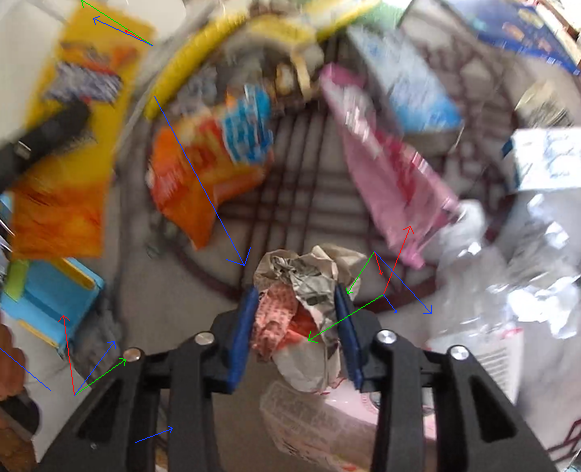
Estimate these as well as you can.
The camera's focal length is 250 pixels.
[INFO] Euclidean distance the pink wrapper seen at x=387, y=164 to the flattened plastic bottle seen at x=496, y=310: 0.14 m
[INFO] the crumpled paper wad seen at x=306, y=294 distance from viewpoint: 0.11 m
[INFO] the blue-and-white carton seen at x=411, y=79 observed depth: 0.15 m
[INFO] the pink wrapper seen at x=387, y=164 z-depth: 0.15 m
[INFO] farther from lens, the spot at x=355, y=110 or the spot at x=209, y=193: The spot at x=209, y=193
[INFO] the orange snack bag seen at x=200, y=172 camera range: 0.16 m
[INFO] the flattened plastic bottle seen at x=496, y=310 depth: 0.13 m
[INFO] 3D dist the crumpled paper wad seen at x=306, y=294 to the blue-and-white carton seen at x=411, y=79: 0.17 m
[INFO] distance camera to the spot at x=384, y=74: 0.15 m
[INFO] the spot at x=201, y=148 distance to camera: 0.15 m
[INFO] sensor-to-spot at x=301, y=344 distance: 0.10 m
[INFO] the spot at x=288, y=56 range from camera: 0.18 m
